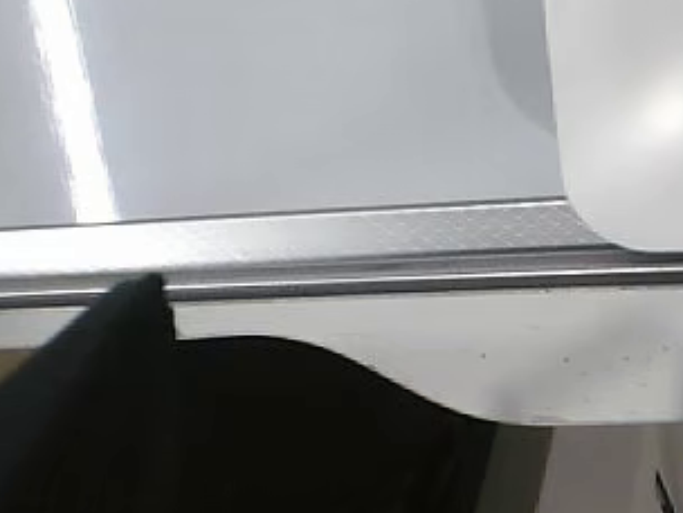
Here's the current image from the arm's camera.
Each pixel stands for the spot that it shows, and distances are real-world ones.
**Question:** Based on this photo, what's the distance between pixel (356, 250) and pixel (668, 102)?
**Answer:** 0.082 meters.

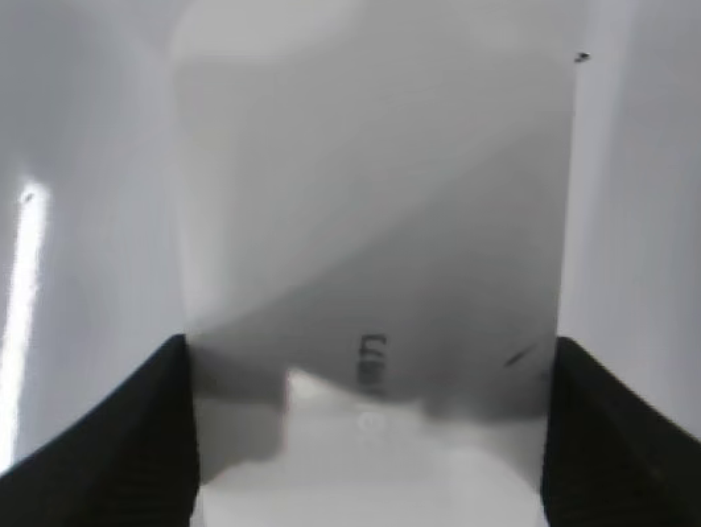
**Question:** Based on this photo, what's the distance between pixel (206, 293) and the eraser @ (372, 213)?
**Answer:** 0.030 meters.

